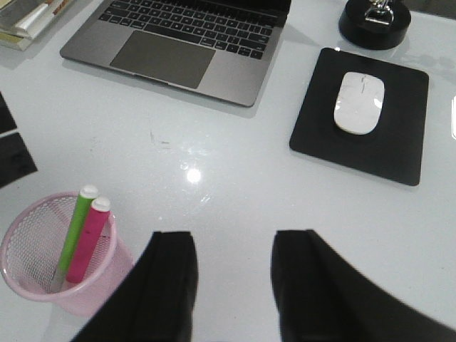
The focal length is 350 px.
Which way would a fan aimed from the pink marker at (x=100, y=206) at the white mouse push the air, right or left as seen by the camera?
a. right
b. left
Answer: a
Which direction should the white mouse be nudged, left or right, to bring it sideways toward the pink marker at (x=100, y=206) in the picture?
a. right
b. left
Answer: b
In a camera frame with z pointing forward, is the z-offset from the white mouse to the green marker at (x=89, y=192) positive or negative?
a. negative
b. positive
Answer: a
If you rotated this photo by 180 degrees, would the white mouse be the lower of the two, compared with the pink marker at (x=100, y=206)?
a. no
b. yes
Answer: b
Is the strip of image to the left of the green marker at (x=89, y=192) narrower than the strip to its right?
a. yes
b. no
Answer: a
